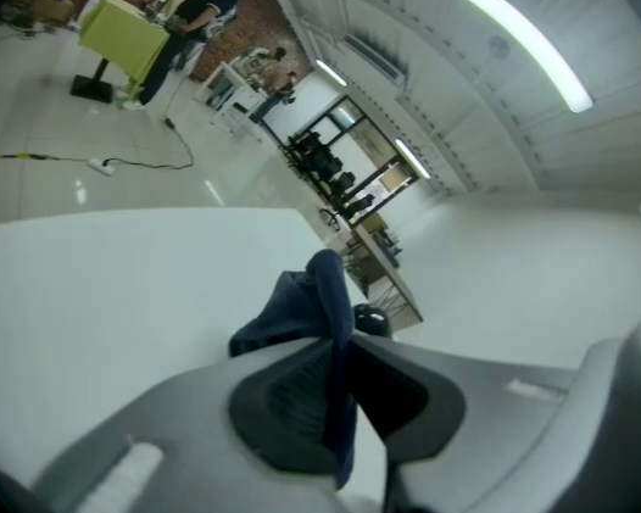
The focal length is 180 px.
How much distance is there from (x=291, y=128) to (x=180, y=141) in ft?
12.67

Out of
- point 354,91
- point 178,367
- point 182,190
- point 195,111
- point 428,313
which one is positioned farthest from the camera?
point 354,91

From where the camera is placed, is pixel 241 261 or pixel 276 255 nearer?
pixel 241 261

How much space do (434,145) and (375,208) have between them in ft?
7.11

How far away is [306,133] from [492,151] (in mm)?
4335

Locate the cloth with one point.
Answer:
[316, 302]

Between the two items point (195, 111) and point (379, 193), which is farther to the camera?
point (379, 193)

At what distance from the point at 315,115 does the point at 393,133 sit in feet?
6.95

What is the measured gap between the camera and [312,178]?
481.5cm

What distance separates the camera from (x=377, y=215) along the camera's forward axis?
15.486ft

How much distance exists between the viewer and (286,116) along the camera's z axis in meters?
4.30

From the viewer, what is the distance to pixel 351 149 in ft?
14.47

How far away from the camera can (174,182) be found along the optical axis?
1.16 metres

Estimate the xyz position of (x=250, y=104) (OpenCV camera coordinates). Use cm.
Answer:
(-172.7, -357.5, 344.7)

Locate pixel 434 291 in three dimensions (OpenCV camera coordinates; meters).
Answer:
(1.114, 0.361, 1.609)

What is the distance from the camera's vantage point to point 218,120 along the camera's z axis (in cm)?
241.0

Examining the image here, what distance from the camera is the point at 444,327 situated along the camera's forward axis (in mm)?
1173

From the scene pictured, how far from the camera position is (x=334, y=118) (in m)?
4.12
